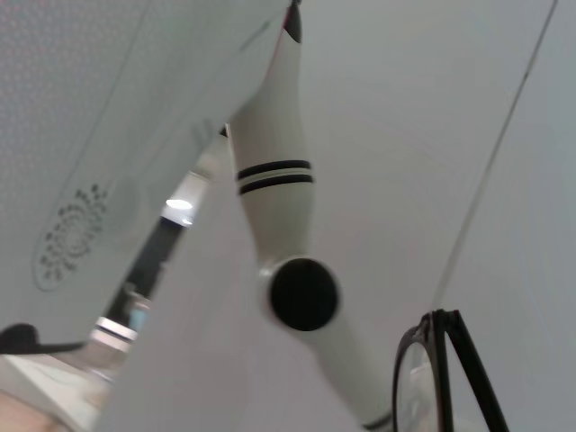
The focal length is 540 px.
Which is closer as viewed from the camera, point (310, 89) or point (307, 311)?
point (307, 311)

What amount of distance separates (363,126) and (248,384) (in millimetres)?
369

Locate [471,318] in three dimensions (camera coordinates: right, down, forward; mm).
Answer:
(229, 131, 711)

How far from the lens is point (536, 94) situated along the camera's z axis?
29.32 inches

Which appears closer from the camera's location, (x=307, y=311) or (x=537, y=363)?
(x=307, y=311)

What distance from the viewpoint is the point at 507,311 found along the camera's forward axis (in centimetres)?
71.3

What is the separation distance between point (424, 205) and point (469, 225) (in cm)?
6.4

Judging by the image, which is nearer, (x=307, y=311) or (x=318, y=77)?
(x=307, y=311)

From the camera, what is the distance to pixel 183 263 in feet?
2.291

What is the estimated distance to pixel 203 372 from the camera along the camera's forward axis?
26.91 inches

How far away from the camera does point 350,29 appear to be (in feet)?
2.483

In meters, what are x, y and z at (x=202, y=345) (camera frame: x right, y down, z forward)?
(-0.115, 0.161, 0.689)

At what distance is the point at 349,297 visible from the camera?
71.1 cm

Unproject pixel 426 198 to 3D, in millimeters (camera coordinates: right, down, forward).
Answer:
(176, -25, 730)

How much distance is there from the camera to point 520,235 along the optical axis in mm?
726

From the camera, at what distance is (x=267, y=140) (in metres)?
0.396

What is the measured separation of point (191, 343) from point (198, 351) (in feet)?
0.045

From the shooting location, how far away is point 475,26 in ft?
2.469

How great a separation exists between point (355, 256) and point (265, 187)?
34.9 cm

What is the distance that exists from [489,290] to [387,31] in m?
0.376

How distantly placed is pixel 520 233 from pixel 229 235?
1.260 feet
